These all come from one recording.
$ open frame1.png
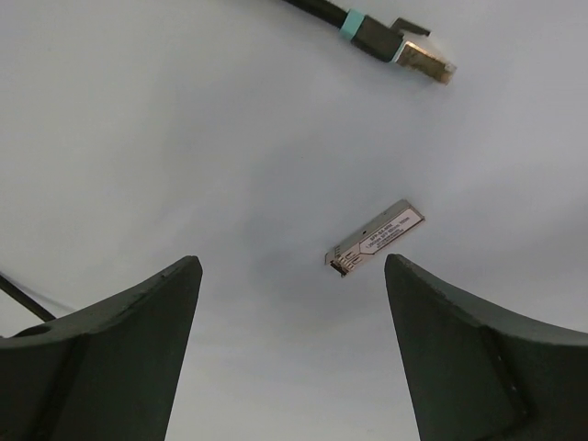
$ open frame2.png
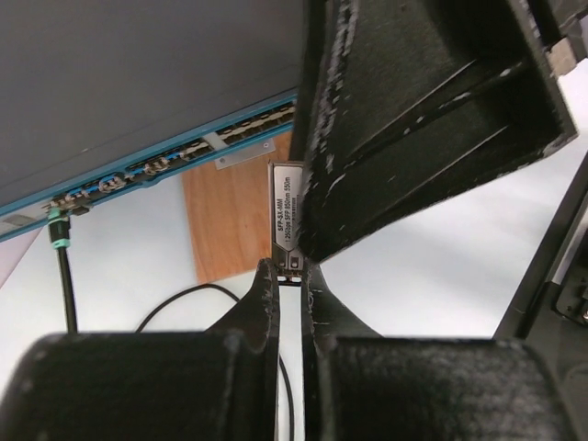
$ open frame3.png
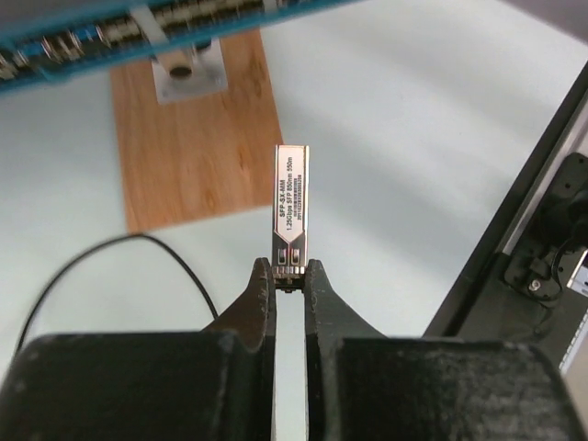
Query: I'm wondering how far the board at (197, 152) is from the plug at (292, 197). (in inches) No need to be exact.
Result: 15 inches
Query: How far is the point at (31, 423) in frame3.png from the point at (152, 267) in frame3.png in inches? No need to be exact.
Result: 18 inches
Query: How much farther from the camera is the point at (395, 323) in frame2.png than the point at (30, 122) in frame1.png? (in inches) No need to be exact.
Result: 12 inches
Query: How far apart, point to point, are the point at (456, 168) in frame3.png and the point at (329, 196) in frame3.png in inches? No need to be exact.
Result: 7 inches
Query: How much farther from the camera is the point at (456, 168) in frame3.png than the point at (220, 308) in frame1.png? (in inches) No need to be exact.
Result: 9 inches
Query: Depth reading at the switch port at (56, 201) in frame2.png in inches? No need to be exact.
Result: 10 inches
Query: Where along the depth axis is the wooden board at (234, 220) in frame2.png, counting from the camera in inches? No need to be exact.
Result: 22 inches
